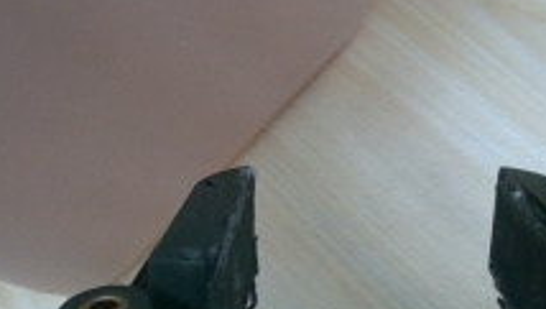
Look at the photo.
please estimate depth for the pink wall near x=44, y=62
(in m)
Roughly 0.105 meters.

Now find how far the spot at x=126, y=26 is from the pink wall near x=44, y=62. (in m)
Estimated: 0.018 meters.

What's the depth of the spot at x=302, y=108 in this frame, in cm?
The depth is 19.2 centimeters.

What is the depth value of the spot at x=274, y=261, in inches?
It's roughly 6.7 inches from the lens.

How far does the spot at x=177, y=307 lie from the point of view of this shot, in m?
About 0.074 meters.

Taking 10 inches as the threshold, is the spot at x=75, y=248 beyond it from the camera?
No.

